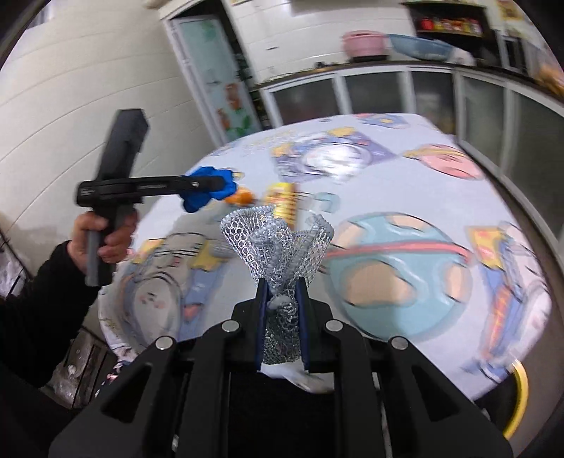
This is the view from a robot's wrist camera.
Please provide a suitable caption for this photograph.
A gripper holds a piece of silvery mesh above a table with a colourful printed covering.
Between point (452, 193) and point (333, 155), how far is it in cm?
27.9cm
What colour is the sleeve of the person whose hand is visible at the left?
The sleeve is black.
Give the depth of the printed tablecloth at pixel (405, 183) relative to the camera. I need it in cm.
31.8cm
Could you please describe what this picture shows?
The picture shows black gripper jaws holding crumpled silvery mesh over a table with a cartoon-like printed surface, while a person's hand at the left holds a black handheld device near a blue object, with cabinets and a white brick wall in the background.
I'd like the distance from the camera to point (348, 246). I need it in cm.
25.9cm
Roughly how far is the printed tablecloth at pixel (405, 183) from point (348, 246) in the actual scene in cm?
17.0cm
